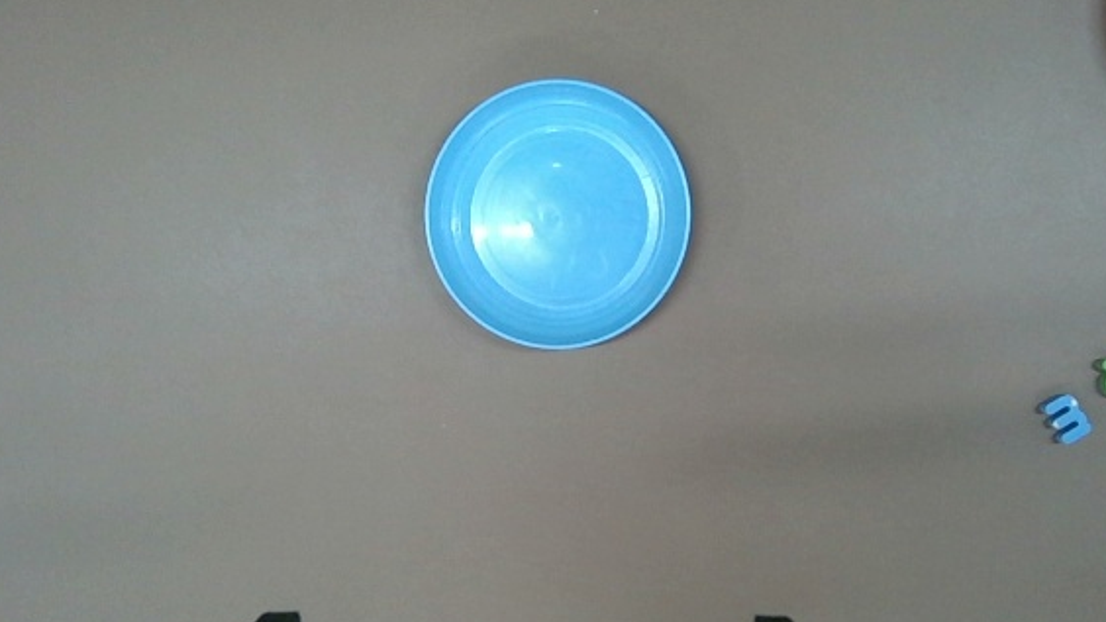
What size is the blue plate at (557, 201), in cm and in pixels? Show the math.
Real span ≈ 19.9 cm
Opposite edges: (557, 81), (557, 348)
Apparent span = 348 − 81 = 267 px
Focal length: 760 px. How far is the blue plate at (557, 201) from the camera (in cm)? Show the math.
Depth = focal length × real span ÷ apparent span = 760 × 19.9 ÷ 267 = 56.6 cm
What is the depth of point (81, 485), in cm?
63.8
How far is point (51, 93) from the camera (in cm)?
60.1
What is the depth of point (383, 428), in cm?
62.1
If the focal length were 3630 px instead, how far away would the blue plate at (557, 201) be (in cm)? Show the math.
Depth = focal length × real span ÷ apparent span = 3630 × 19.9 ÷ 267 = 270.6 cm
